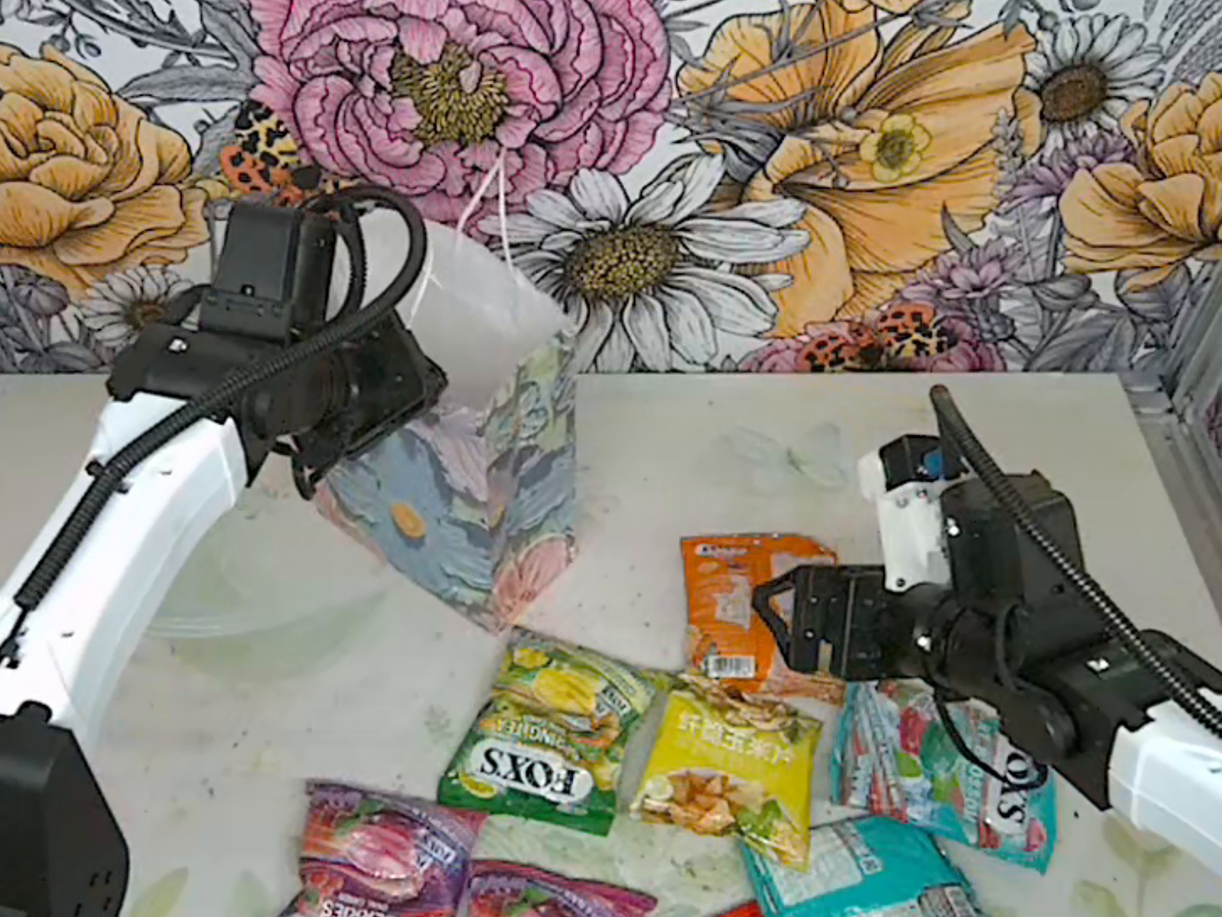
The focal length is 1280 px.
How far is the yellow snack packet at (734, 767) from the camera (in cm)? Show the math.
Real size: about 12.3 cm
Endpoints: (654, 738), (813, 796)
Size in the image = sqrt((813 - 654)^2 + (796 - 738)^2) = 169 px
Distance from the camera = focal length * real size / size in the image = 1280 * 12.3 / 169 = 93.2 cm
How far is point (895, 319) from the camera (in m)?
1.232
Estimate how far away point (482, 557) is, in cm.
97.8
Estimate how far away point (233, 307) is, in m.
0.681
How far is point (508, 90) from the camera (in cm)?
103.5
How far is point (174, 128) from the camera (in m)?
1.063
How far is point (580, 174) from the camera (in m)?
1.102
